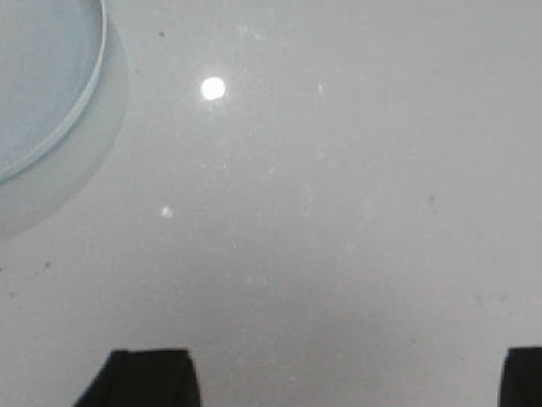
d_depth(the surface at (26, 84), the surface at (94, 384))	312 mm
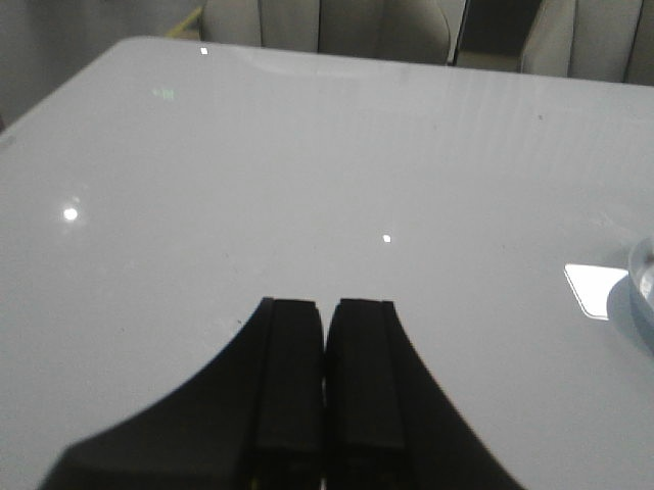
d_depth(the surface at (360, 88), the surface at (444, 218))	265 mm
